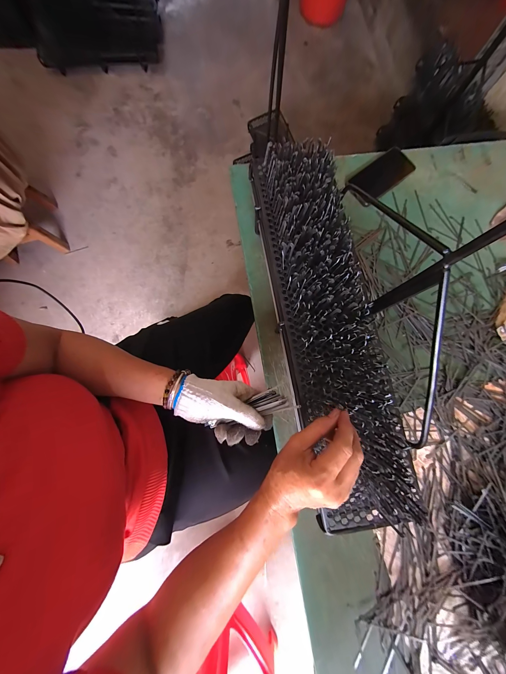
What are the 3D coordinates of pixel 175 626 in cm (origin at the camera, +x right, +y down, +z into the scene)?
(-7.8, 29.2, 22.2)

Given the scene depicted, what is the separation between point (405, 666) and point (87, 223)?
1.79 m

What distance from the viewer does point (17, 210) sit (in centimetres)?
82.8

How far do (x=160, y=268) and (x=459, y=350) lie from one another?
1.15m

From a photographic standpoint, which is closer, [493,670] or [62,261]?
[493,670]

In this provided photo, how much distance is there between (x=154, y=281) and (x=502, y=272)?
1.21 m

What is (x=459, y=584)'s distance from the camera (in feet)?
1.22

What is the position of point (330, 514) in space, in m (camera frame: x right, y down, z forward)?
(0.108, 0.248, 0.308)

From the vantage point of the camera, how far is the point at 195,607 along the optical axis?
226 millimetres

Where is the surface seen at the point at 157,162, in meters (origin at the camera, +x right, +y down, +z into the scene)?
(-0.541, -0.993, 1.254)

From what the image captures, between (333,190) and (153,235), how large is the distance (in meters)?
1.06

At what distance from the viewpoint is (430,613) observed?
365 millimetres

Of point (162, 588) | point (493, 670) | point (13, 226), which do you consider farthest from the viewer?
point (13, 226)

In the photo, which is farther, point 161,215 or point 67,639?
point 161,215

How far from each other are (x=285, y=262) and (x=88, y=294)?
1.10 m

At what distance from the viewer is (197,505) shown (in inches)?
15.53

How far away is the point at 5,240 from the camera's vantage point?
2.911 feet

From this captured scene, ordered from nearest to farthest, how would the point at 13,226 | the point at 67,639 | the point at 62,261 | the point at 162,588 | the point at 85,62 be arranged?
1. the point at 67,639
2. the point at 162,588
3. the point at 13,226
4. the point at 62,261
5. the point at 85,62

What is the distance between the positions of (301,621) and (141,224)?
186.2cm

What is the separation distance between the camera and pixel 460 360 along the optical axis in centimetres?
44.7

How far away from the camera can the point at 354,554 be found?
0.38m

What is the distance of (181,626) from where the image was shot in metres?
0.22

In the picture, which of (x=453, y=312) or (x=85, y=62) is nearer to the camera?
(x=453, y=312)
